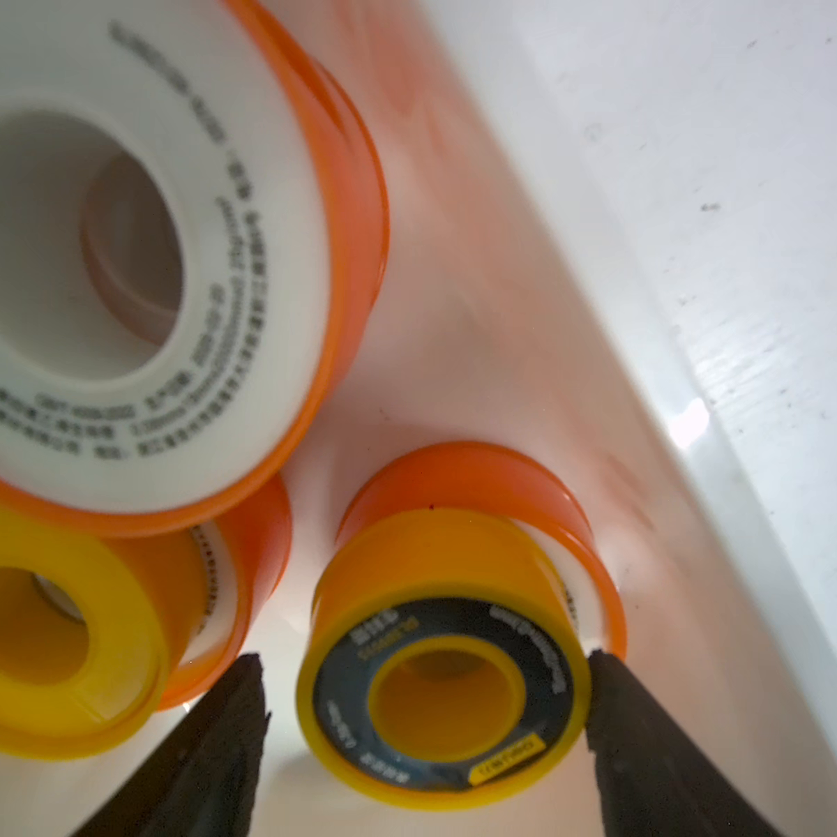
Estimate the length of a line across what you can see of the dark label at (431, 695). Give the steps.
Real size ~ 4.7 cm
Opposite edges: (313, 695), (572, 695)
Apparent size = 572 - 313 = 259 px
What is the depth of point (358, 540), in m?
0.093
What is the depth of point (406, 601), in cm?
7.9
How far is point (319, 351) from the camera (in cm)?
6.1
